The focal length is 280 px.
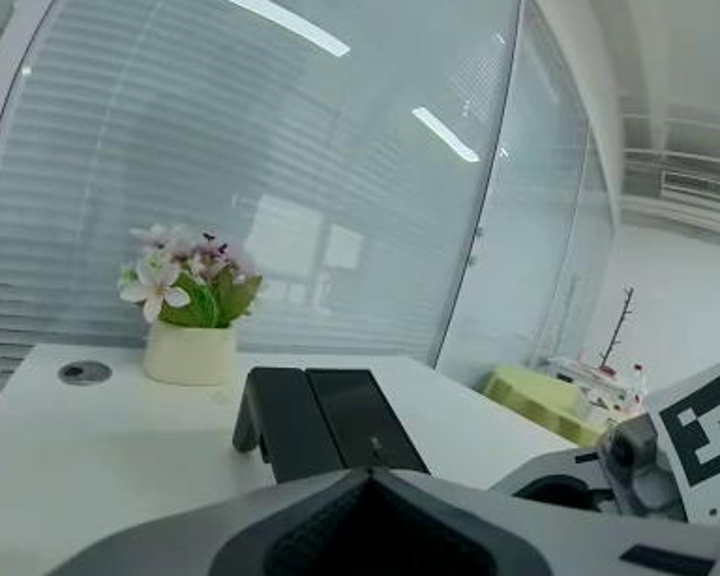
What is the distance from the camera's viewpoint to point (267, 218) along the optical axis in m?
0.486

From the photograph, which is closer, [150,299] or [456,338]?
[150,299]

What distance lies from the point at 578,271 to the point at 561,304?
38.2cm

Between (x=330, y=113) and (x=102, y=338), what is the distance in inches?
21.70

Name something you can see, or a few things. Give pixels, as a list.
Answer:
- glass wall (257, 151)

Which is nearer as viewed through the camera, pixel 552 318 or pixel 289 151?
pixel 289 151

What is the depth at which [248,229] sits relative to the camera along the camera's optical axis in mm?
471

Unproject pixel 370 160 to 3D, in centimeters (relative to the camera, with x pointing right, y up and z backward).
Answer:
(2.1, 27.0, -58.6)

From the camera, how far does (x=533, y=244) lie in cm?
115.0

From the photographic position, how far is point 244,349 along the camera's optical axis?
1.611 ft

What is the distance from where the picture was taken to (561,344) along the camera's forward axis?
1.891 m

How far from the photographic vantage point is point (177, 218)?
1.309ft

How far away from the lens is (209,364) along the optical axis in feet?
1.072

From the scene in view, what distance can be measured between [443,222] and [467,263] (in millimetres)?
175

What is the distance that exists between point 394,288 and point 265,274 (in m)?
0.323

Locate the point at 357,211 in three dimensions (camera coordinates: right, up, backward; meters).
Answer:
(-0.006, 0.161, -0.591)

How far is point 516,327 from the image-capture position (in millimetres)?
1216

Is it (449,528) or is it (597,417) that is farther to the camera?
(597,417)
